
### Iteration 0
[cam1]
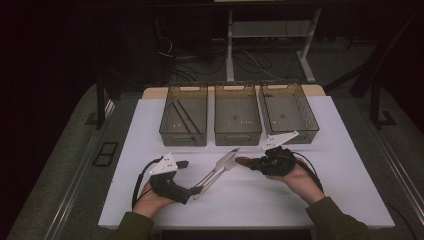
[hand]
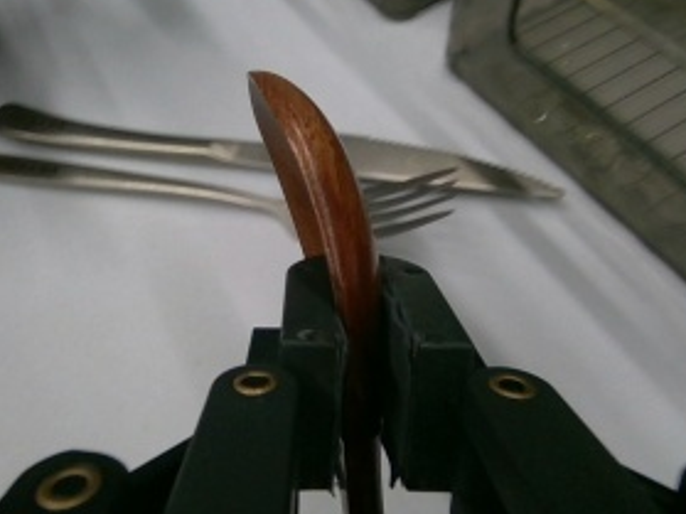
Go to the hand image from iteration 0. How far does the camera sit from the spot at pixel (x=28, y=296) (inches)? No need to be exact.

Looks like 7 inches.

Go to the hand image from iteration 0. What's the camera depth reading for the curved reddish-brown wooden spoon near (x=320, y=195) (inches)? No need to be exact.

It's roughly 3 inches from the lens.


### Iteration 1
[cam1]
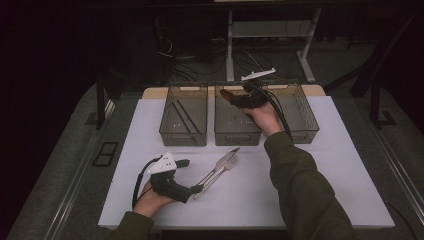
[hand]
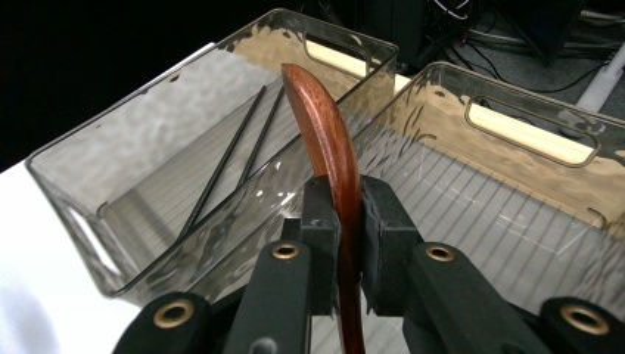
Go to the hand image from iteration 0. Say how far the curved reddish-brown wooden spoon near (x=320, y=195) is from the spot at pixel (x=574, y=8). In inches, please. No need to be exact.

About 5 inches.

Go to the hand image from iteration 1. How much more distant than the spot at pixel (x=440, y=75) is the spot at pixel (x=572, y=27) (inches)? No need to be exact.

Approximately 33 inches.

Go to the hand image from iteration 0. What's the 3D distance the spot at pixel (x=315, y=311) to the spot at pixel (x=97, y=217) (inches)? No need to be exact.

It comes to 6 inches.

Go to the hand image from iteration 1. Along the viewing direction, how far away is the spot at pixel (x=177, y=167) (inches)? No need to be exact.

Roughly 12 inches from the viewpoint.

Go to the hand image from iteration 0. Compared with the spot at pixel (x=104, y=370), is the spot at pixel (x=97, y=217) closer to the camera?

No.

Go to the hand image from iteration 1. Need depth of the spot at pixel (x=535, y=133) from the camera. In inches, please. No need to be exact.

Around 9 inches.

